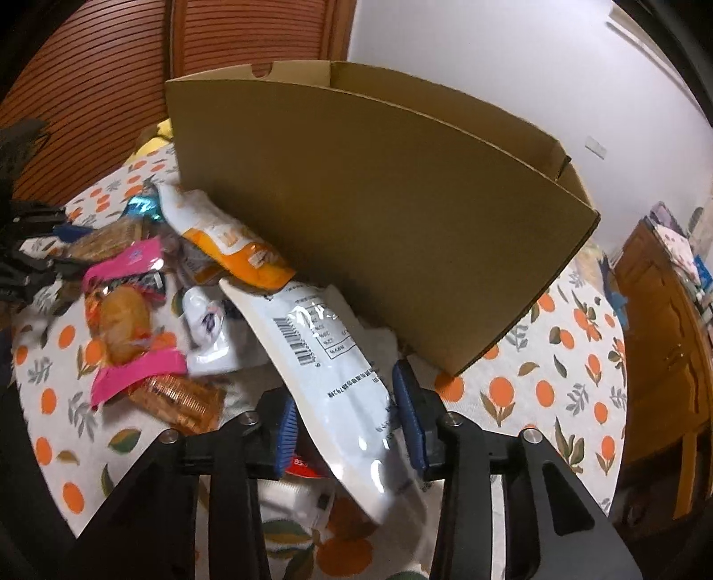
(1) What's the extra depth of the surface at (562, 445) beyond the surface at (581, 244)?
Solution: Approx. 6.0cm.
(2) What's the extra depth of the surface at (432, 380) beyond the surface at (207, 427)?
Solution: Approx. 4.7cm.
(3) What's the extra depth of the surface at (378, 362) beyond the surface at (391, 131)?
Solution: Approx. 3.9cm.
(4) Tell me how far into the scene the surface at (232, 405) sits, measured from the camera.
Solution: Approx. 12.7cm.
